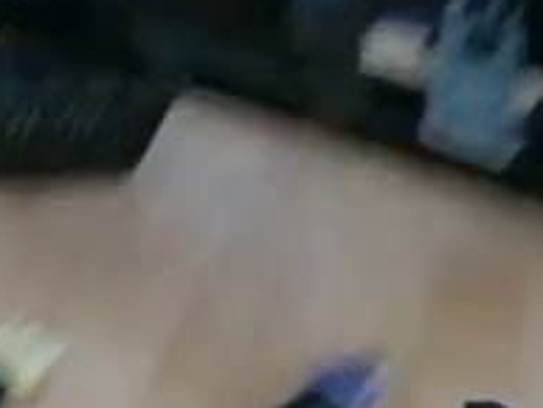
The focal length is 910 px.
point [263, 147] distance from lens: 49.2 cm
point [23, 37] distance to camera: 50.5 cm
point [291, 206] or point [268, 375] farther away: point [291, 206]
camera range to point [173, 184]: 44.1 cm
